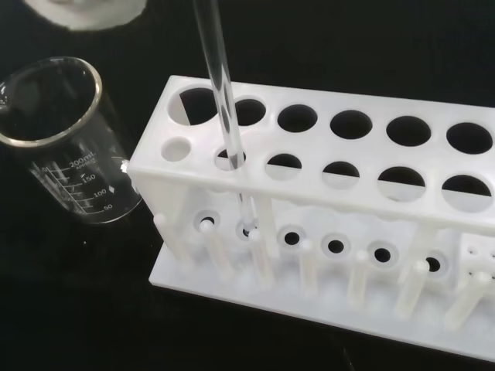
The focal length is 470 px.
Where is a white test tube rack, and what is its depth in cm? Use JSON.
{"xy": [344, 239], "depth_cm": 30.2}
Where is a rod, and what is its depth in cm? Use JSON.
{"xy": [206, 11], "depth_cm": 16.1}
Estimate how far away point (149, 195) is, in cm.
26.5
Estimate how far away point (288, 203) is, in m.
0.319
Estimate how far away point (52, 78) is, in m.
0.294
